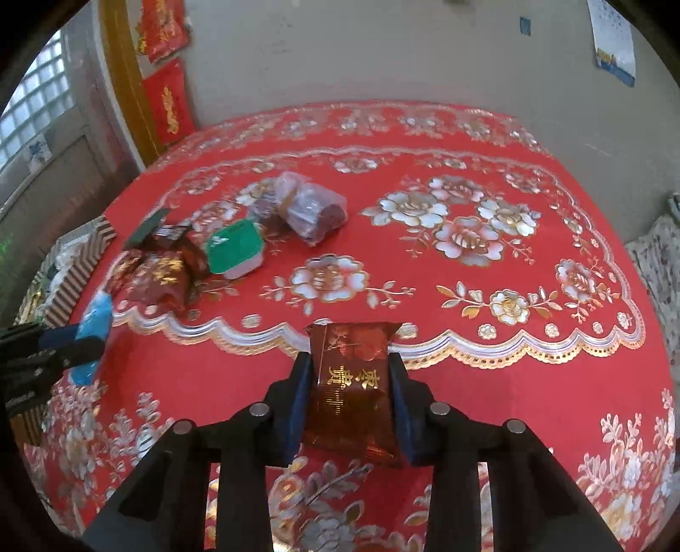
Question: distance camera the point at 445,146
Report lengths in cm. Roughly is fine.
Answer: About 30 cm.

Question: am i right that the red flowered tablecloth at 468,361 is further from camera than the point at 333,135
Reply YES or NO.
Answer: NO.

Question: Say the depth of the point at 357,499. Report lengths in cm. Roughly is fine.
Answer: About 10 cm.

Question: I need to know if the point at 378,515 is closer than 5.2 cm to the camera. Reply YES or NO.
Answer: NO.

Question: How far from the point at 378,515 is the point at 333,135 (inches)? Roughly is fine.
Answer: About 17 in.

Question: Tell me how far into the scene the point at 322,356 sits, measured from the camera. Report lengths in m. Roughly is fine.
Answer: About 0.11 m.

